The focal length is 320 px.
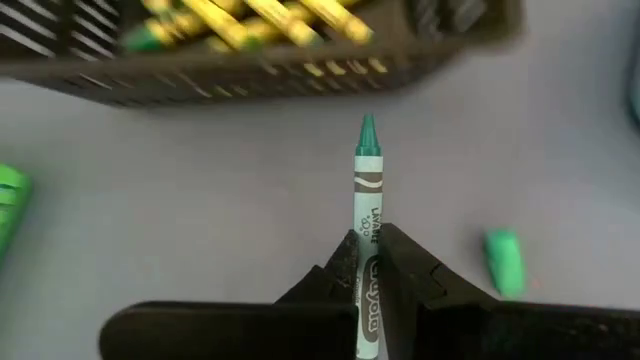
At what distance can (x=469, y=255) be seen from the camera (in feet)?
0.423

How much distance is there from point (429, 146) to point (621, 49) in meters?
0.099

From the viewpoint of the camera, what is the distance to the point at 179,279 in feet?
0.420

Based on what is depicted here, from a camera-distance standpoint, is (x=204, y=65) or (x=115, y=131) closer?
(x=204, y=65)

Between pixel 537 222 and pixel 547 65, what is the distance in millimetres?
70

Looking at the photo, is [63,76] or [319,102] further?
[319,102]

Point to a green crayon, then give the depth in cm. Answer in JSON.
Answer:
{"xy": [367, 190], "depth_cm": 9.7}

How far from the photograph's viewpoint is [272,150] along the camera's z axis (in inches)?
5.37

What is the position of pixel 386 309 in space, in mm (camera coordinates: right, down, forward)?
(15, 29, 75)

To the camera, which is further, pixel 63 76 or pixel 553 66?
pixel 553 66

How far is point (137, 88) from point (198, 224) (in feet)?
0.182

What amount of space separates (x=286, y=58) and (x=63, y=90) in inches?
3.11

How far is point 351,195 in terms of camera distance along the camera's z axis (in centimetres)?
13.3

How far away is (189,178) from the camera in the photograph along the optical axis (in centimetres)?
13.5

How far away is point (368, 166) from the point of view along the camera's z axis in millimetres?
97

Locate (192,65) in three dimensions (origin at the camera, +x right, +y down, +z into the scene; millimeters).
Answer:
(-35, -32, 87)

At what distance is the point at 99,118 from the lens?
0.139 m

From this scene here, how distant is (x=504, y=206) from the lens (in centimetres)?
13.2
